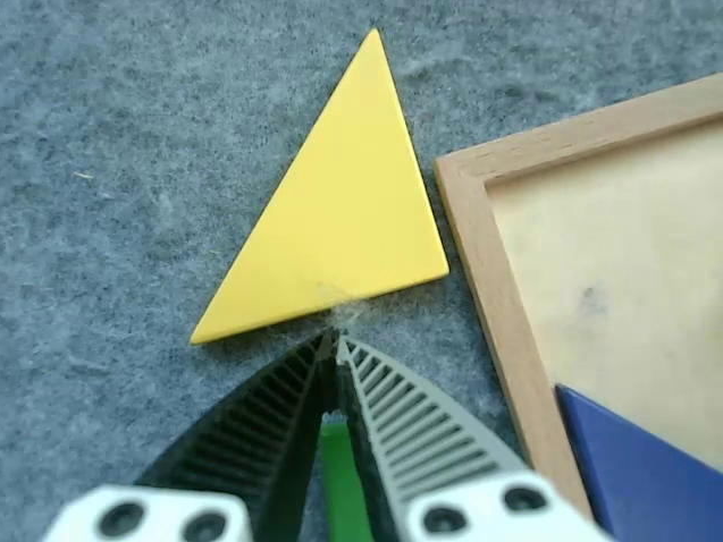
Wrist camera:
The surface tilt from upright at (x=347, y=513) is 82°.
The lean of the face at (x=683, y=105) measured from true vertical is 79°.
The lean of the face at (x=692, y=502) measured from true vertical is 89°.
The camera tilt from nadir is 6°.
